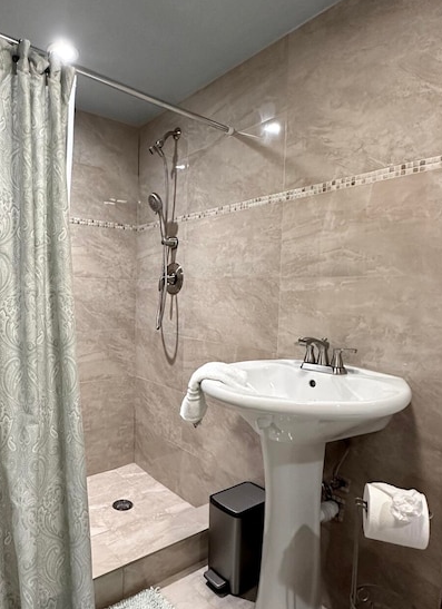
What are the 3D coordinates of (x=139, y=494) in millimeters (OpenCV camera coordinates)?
(-465, 1072, 2147)

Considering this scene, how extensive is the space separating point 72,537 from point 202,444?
891 millimetres

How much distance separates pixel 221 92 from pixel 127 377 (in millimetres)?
1679

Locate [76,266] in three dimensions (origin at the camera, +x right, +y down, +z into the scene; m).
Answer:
(-0.86, -0.22, 2.25)

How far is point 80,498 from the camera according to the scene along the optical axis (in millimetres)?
1226

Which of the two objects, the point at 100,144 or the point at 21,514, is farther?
the point at 100,144

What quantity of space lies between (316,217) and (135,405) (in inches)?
64.3

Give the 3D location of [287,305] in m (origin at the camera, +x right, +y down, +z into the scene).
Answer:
(0.26, 0.01, 1.66)

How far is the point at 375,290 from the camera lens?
1404 mm

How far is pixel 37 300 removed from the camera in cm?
116

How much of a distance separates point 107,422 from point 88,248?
1077 mm

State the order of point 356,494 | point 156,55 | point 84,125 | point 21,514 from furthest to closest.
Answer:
1. point 84,125
2. point 156,55
3. point 356,494
4. point 21,514

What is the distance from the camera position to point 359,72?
146cm

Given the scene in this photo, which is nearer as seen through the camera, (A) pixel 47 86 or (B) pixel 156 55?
(A) pixel 47 86

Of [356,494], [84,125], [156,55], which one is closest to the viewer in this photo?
[356,494]

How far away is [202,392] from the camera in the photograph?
1.21m

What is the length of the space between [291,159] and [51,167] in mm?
926

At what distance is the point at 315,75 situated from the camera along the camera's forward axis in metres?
1.58

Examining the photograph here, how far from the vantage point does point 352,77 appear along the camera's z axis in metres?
1.48

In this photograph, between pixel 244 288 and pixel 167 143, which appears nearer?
pixel 244 288

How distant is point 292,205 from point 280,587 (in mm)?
1359

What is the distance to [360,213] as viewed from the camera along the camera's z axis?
145 centimetres

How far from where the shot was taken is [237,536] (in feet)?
5.02
